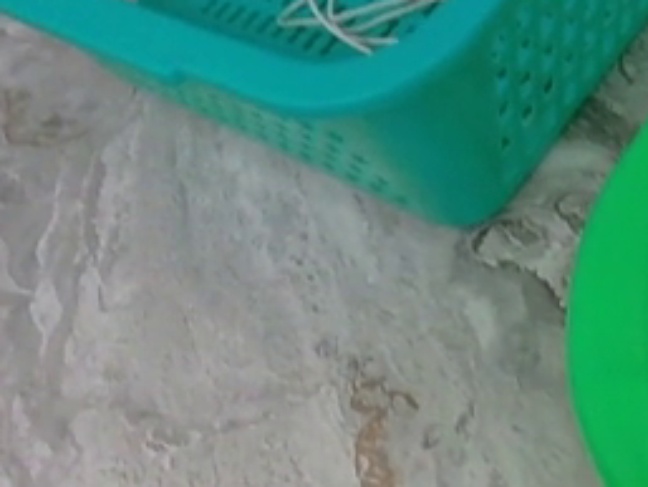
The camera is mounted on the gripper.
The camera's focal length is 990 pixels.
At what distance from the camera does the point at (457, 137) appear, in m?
About 0.245 meters

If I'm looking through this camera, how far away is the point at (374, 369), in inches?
About 11.2 inches

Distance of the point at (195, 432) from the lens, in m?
About 0.297 meters

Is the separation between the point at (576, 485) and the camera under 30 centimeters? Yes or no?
Yes

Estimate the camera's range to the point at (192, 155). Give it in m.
About 0.370 meters

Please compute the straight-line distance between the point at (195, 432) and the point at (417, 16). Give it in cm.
About 17.0 centimeters

